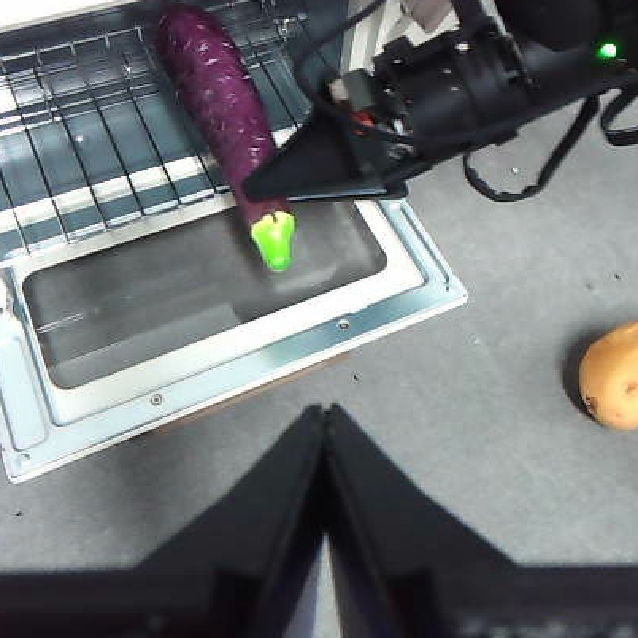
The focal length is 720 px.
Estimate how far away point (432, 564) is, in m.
0.077
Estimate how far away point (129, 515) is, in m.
0.428
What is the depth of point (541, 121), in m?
0.609
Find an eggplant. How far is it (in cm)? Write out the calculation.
Location: (200, 56)
Endpoints: (210, 145), (267, 118)
Size in the image = sqrt((267 - 210)^2 + (145 - 118)^2) = 63 px
True size: about 4.2 cm
Depth = focal length * true size / size in the image = 720 * 4.2 / 63 = 48.0 cm
